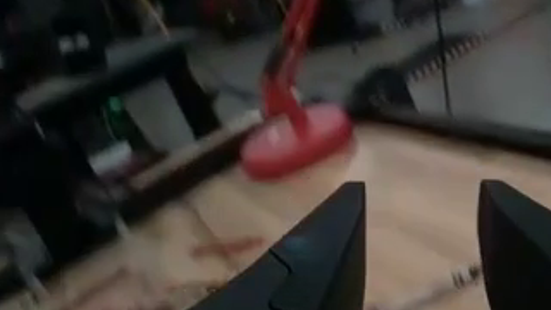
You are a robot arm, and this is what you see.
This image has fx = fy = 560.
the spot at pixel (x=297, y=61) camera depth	71.7 cm
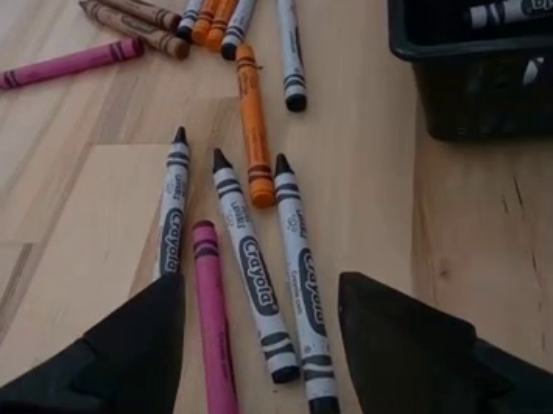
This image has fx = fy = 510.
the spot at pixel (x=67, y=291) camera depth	17.8 cm
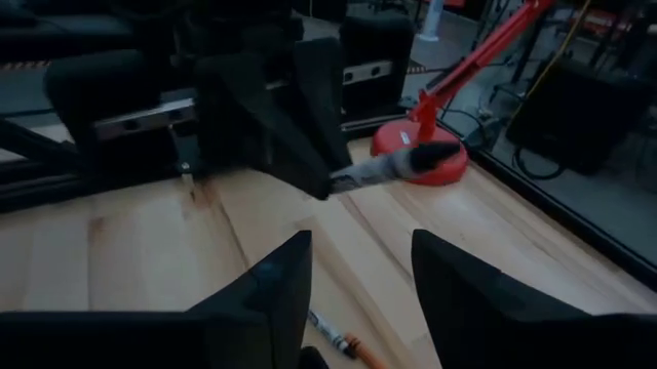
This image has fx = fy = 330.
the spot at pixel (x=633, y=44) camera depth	207.9 cm
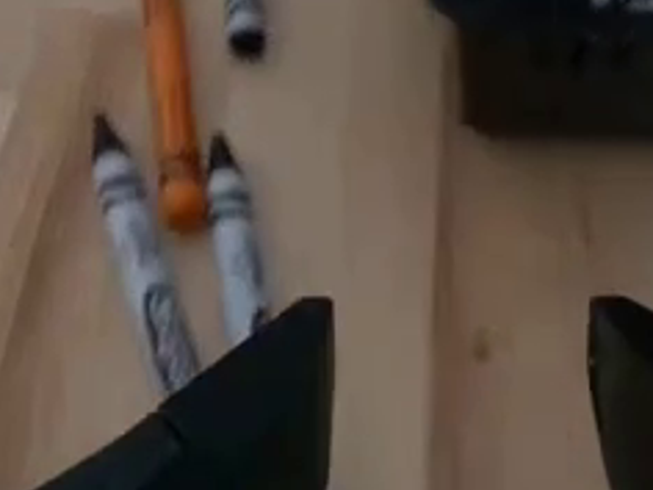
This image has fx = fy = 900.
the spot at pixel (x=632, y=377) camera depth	8.9 cm
